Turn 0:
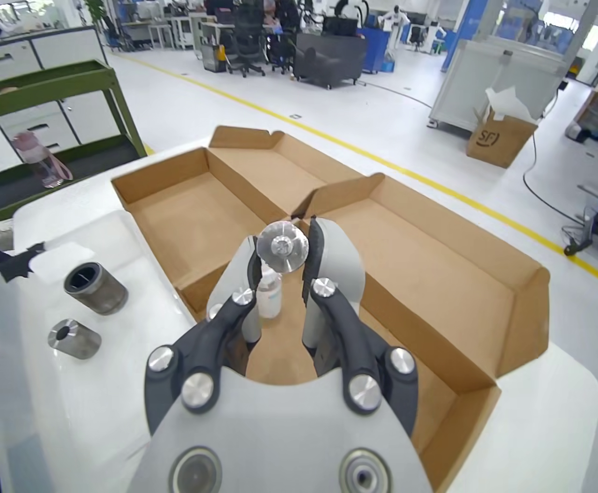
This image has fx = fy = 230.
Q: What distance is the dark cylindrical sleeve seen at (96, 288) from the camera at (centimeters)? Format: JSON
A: {"answer_cm": 28.6}
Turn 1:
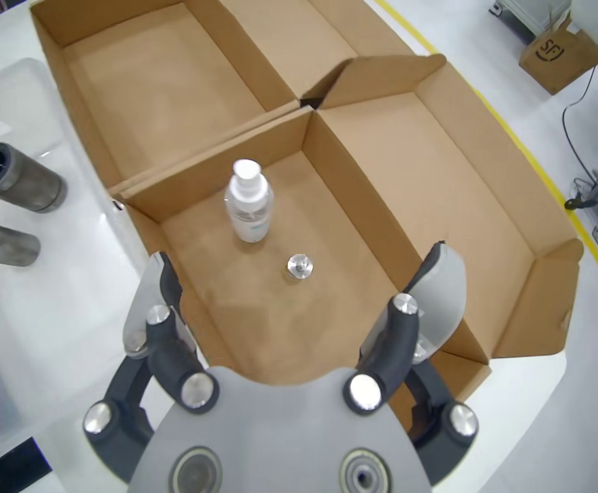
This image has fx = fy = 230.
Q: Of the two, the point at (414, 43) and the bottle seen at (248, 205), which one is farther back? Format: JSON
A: {"answer": "point at (414, 43)"}
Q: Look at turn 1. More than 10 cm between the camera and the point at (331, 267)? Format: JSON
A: {"answer": true}
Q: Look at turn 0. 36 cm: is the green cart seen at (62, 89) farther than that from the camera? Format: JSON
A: {"answer": true}
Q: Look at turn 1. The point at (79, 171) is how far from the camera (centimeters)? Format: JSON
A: {"answer_cm": 25.9}
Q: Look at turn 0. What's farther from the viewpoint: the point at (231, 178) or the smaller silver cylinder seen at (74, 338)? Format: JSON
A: {"answer": "point at (231, 178)"}
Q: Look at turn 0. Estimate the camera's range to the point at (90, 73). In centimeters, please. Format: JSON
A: {"answer_cm": 61.8}
